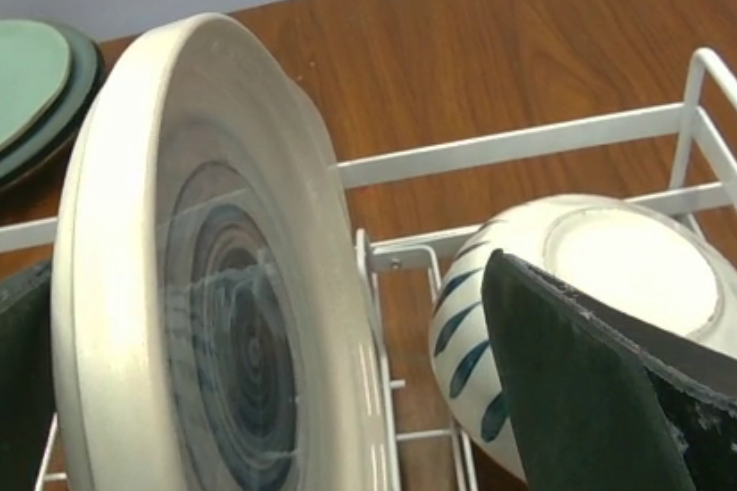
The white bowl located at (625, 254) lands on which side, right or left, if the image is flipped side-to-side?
left

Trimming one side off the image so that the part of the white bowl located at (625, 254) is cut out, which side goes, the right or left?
right

